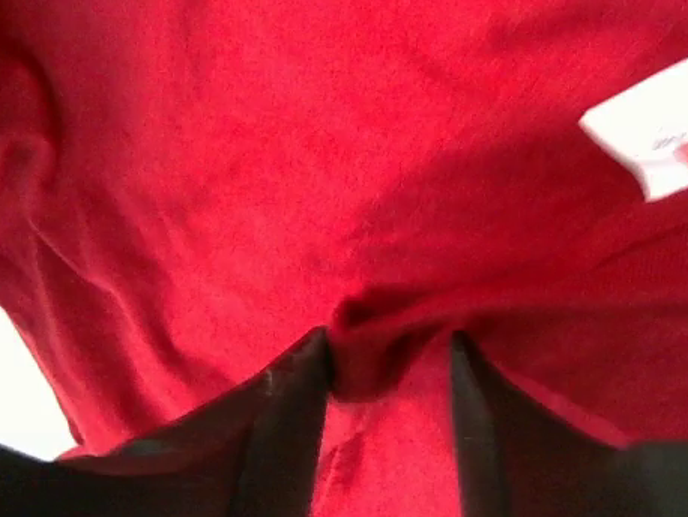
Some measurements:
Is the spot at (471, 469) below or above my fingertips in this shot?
below
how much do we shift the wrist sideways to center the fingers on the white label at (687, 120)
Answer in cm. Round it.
6 centimetres to the right
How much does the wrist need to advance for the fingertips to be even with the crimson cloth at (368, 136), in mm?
28 millimetres
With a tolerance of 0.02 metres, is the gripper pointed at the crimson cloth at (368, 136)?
no
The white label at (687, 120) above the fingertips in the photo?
yes
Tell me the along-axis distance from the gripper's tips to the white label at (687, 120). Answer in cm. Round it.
1 centimetre
